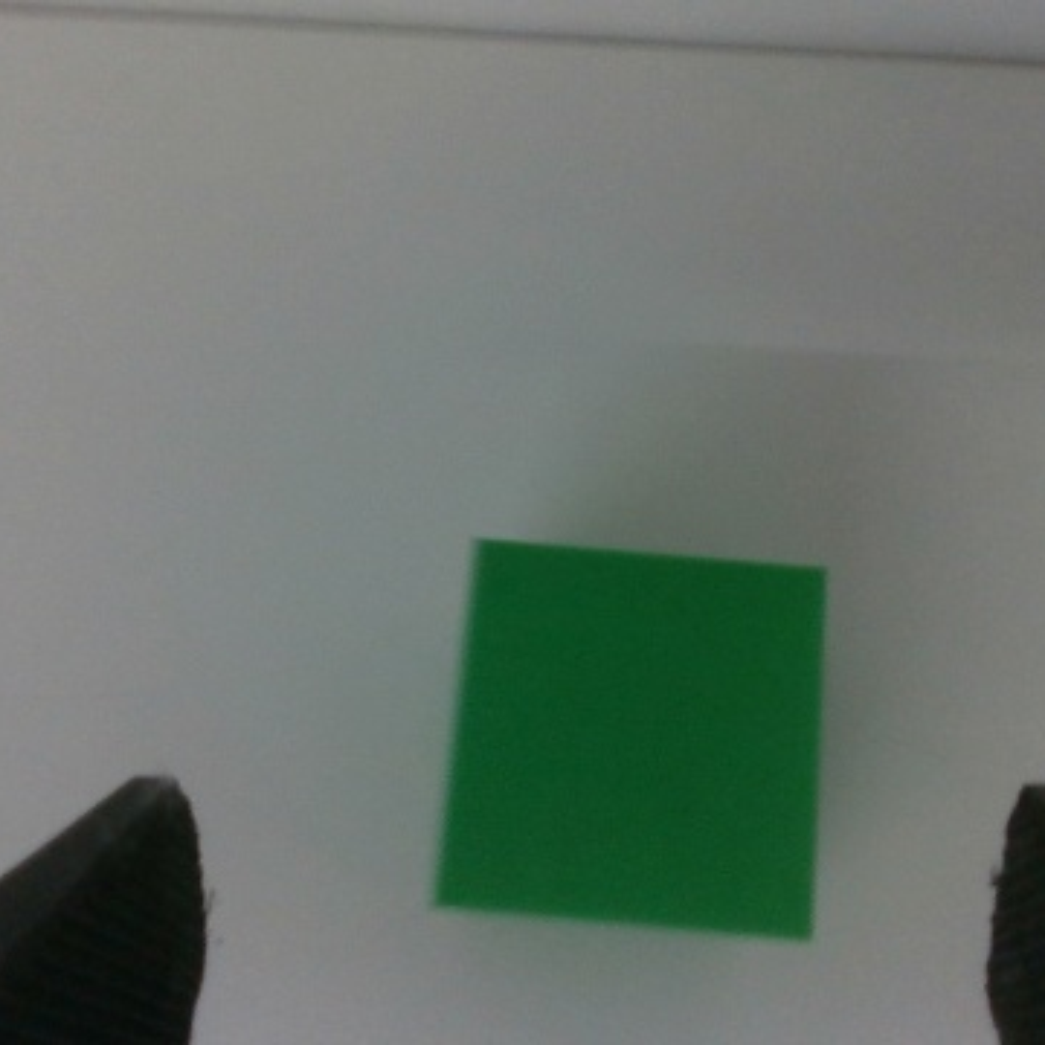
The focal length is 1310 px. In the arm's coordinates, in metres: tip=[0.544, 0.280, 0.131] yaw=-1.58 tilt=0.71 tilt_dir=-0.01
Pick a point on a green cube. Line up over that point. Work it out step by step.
Green cube: at (637, 738)
Spot straight below the gripper: (572, 926)
Offset right in the picture ~ 0.010 m
Offset up in the picture ~ 0.024 m
Picture right, in the arm's axes = (cos(yaw), sin(yaw)) = (cos(-1.58), sin(-1.58)) = (-0.009, -1.000)
Picture up, in the arm's axes = (-sin(yaw), cos(yaw)) = (1.000, -0.009)
Move = offset right * picture right + offset up * picture up = 0.010 * (-0.009, -1.000) + 0.024 * (1.000, -0.009) = (0.024, -0.010) m
Target = tip + move = (0.544, 0.280) + (0.024, -0.010) = (0.568, 0.270) m
Distance to move = sqrt(0.024**2 + (-0.010)**2) = 0.026 m
Lined up already (within 0.02 m)? 0.026 >= 0.02, so no
